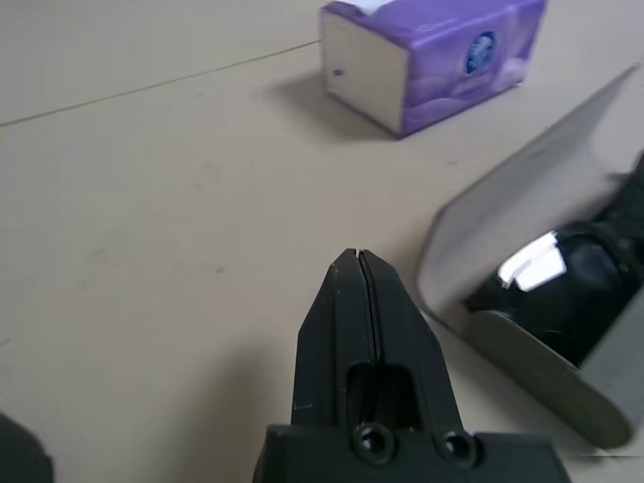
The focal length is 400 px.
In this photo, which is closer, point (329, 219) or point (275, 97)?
point (329, 219)

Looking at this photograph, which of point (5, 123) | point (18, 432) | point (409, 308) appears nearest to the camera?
point (409, 308)

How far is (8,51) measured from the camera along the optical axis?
42.8 cm

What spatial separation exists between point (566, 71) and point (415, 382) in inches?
12.97

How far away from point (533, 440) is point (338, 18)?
26.0 centimetres

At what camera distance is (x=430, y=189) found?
0.228 metres

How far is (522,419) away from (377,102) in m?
0.199

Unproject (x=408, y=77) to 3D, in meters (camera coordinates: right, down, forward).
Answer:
(0.049, -0.097, 0.228)

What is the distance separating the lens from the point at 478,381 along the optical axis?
0.499ft

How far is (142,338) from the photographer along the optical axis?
180 mm

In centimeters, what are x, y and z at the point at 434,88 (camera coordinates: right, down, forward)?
(6.8, -9.6, 24.1)

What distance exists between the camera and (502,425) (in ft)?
0.466

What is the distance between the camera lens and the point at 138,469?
0.473ft

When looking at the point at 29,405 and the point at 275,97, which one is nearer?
the point at 29,405

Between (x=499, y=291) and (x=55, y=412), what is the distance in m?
0.184

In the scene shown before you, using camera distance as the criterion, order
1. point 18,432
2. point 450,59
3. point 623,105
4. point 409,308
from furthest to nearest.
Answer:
point 623,105, point 450,59, point 18,432, point 409,308

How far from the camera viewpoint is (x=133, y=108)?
32.1cm

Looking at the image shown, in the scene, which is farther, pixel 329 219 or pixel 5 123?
pixel 5 123

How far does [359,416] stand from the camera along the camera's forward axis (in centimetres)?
8.2

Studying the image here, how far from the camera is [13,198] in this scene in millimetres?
256

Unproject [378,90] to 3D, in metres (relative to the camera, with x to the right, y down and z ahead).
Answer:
(0.036, -0.100, 0.253)

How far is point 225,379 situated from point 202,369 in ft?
0.039

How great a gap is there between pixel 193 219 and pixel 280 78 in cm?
16.9
